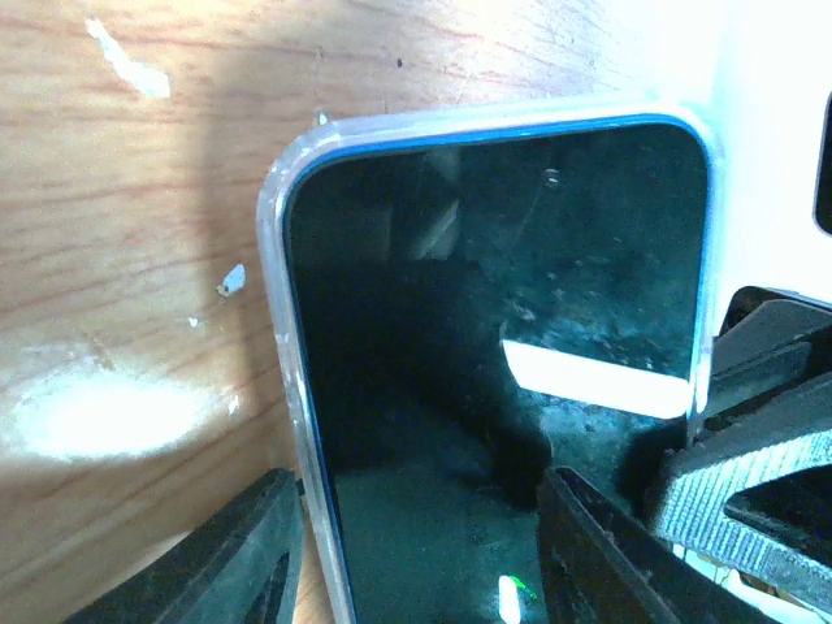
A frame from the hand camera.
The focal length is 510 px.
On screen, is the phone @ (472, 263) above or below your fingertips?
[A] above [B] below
A
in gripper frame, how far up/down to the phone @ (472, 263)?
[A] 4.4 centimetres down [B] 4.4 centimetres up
B
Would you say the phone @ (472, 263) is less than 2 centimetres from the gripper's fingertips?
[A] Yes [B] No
B
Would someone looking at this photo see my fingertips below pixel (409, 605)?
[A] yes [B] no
B
